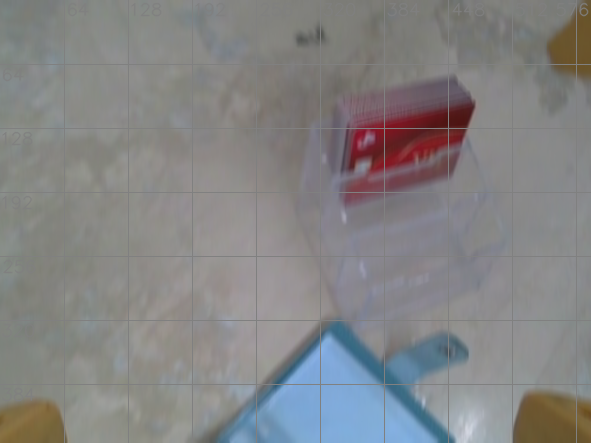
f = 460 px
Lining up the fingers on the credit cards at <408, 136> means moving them 0.072 metres to the right and 0.015 metres up.
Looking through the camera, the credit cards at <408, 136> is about 0.264 metres away.
